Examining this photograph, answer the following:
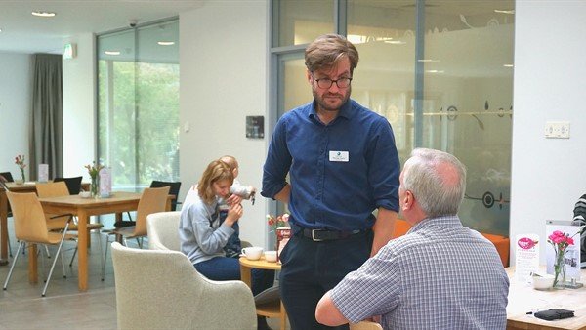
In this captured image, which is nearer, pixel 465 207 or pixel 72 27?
pixel 465 207

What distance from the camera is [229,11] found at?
8594 millimetres

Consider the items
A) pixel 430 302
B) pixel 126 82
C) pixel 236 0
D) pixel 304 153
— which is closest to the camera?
pixel 430 302

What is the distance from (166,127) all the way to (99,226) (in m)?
2.38

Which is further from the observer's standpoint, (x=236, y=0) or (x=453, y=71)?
(x=236, y=0)

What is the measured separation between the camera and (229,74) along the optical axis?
8.65 m

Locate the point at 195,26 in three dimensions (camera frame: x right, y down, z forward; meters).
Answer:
(-1.12, -1.60, 9.19)

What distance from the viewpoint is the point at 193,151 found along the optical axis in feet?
30.7

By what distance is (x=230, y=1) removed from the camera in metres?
8.57

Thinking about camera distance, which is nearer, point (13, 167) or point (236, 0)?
point (236, 0)

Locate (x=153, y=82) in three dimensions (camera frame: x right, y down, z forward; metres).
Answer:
(-1.83, -1.09, 10.48)

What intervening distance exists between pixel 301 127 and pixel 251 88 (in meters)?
5.49

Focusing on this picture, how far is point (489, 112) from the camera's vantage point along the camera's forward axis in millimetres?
5996

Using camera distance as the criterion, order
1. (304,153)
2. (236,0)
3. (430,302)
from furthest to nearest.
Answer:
1. (236,0)
2. (304,153)
3. (430,302)

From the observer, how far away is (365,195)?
9.10 feet

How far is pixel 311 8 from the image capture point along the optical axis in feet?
25.5

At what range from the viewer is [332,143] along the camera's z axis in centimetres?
279

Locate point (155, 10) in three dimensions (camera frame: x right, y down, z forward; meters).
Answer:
(-1.61, -1.82, 9.34)

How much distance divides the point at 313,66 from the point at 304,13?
529cm

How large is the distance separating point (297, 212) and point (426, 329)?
35.5 inches

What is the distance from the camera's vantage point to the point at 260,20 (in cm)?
817

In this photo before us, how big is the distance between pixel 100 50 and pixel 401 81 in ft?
20.8

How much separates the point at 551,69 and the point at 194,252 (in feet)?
8.99
